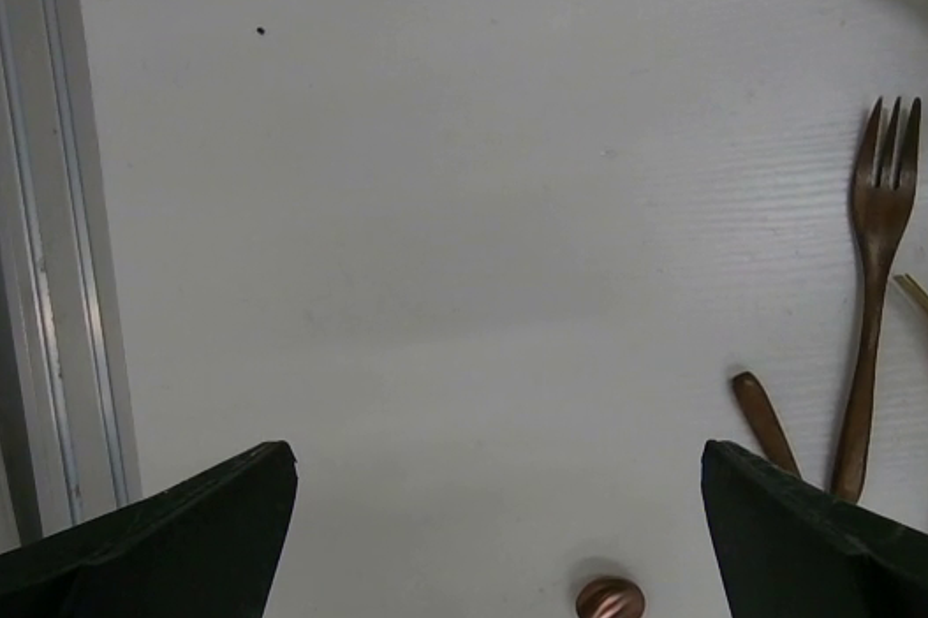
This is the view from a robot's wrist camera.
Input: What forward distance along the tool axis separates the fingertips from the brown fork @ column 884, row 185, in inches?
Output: About 5.9 inches
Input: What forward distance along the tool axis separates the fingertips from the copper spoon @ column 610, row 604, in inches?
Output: About 1.1 inches
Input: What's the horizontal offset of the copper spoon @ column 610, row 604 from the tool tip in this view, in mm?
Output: Right by 45 millimetres
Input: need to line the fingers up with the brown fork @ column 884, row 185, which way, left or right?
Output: Right
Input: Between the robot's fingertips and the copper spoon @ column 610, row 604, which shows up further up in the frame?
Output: The robot's fingertips
